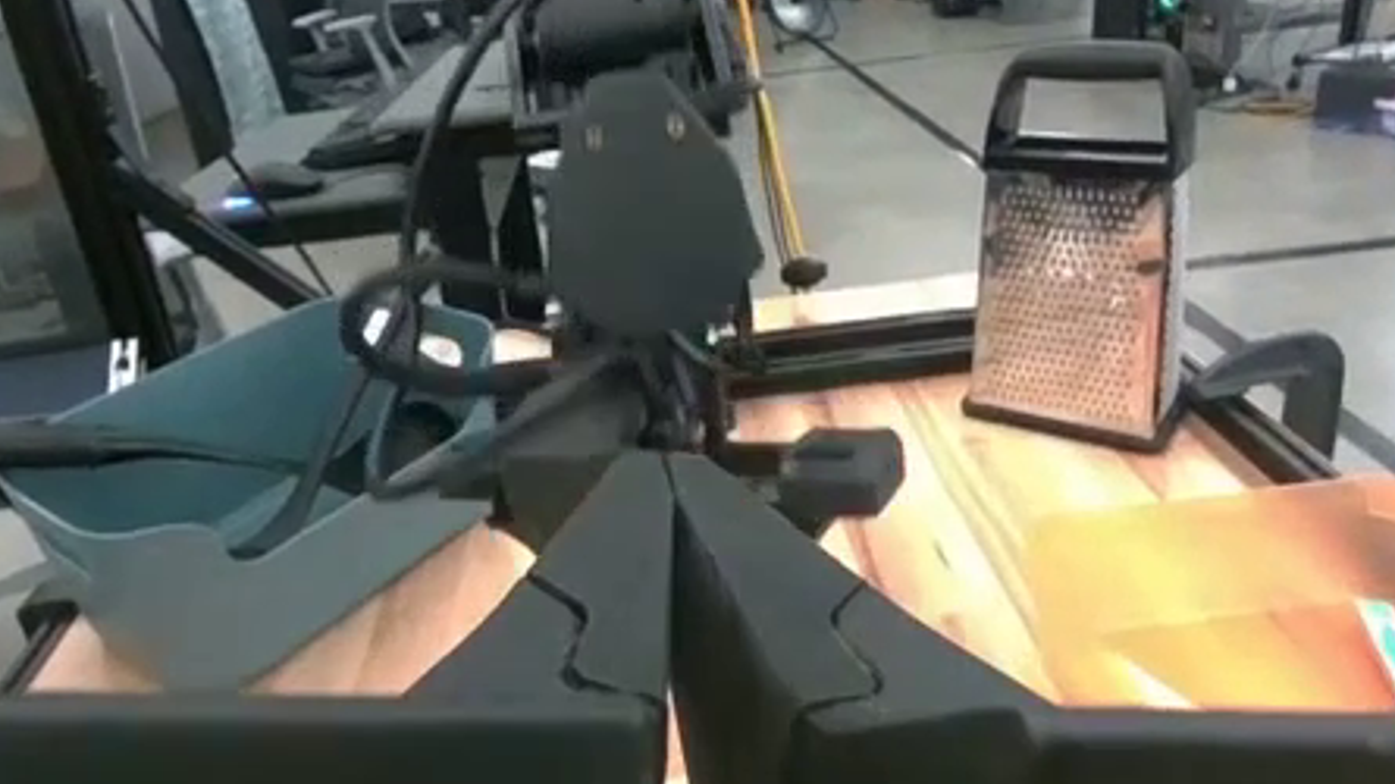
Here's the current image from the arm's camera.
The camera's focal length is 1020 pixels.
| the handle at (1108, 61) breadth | 7.0 cm. |
